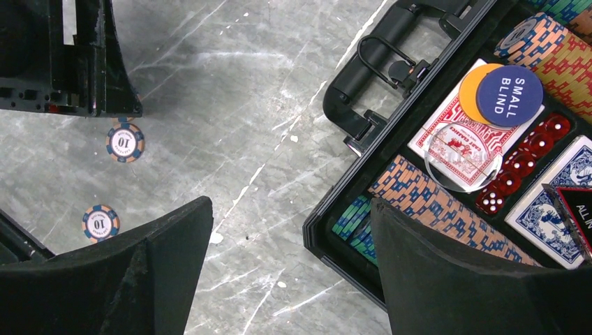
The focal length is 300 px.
Estimate the real-world distance between the blue deck at pixel x=546, y=222 and the red deck at pixel x=454, y=136.
1) 16.1 centimetres 2) 10.2 centimetres
Answer: 2)
Estimate the real-world distance between the surface at x=502, y=110 and the surface at x=92, y=300.
1) 13.5 centimetres 2) 27.4 centimetres
Answer: 2)
Estimate the real-world distance between the surface at x=233, y=51 and the surface at x=445, y=172.
1) 33.0 centimetres 2) 22.1 centimetres
Answer: 2)
Estimate the real-world distance between the surface at x=145, y=182 and the surface at x=272, y=165.
1) 20.4 centimetres 2) 13.3 centimetres 3) 8.7 centimetres
Answer: 2)
From where the camera stands, is the surface at x=272, y=165 or the red deck at pixel x=454, y=136 closer?
1) the surface at x=272, y=165 2) the red deck at pixel x=454, y=136
Answer: 2)
What distance is the blue deck at pixel x=546, y=222 from the camera at?
1) 13.5 centimetres 2) 7.5 centimetres 3) 24.2 centimetres
Answer: 3)
please estimate depth for the surface at x=92, y=300
1) 3.4 centimetres 2) 6.5 centimetres
Answer: 2)
